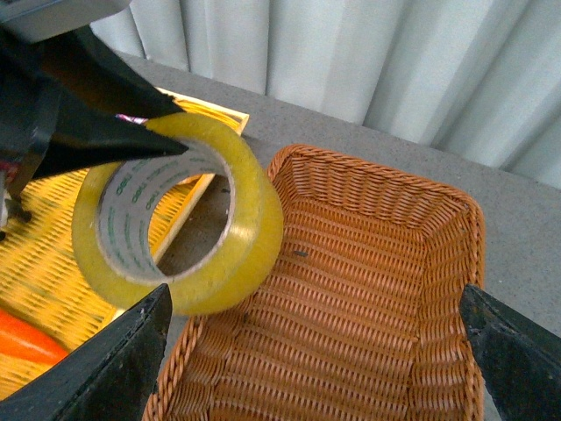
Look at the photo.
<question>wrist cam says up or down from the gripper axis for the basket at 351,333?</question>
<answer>Down.</answer>
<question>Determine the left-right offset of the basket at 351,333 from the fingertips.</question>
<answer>Right 6.2 centimetres.</answer>
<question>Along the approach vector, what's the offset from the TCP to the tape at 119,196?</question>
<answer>10.5 centimetres.</answer>
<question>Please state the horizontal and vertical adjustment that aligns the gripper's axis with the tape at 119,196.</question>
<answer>Left 10.3 centimetres / down 2.3 centimetres.</answer>
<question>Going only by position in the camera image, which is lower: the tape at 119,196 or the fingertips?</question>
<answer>The fingertips.</answer>
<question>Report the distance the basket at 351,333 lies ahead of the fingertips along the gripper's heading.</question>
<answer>16.6 centimetres.</answer>
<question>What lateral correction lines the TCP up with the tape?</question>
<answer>Left 10.3 centimetres.</answer>
